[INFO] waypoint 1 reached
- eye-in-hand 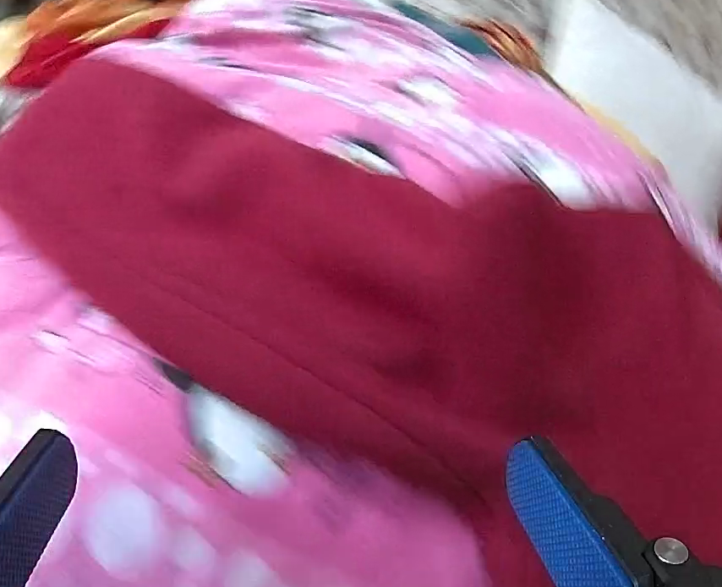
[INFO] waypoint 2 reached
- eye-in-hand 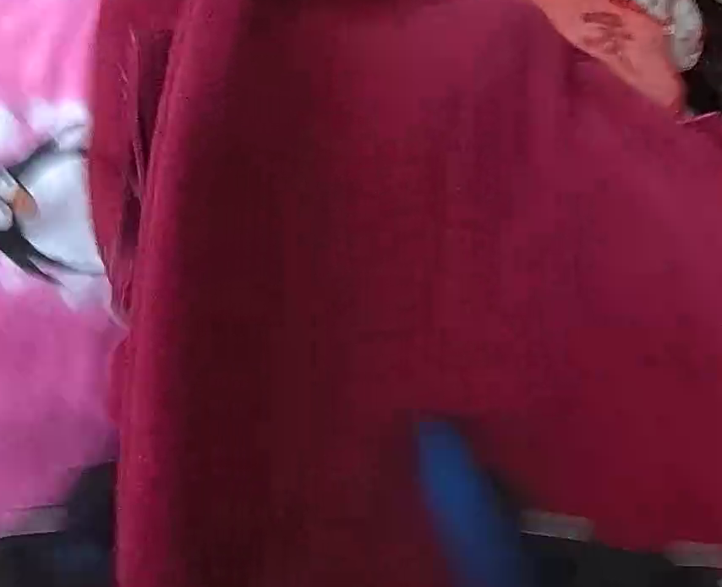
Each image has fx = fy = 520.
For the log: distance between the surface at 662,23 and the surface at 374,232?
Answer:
100.4 centimeters
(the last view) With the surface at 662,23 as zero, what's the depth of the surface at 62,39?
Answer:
-64.7 centimeters
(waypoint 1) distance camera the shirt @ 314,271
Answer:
18.2 centimeters
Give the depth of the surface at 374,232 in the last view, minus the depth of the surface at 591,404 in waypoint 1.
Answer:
-8.1 centimeters
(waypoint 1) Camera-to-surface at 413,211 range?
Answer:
19.8 centimeters
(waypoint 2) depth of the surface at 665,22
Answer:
83.4 centimeters
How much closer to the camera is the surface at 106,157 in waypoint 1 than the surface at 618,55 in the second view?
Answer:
50.1 centimeters
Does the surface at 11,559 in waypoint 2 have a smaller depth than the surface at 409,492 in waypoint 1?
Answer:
Yes
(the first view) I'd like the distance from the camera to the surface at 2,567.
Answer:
6.2 centimeters
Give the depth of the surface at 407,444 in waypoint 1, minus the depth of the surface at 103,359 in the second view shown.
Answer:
4.7 centimeters
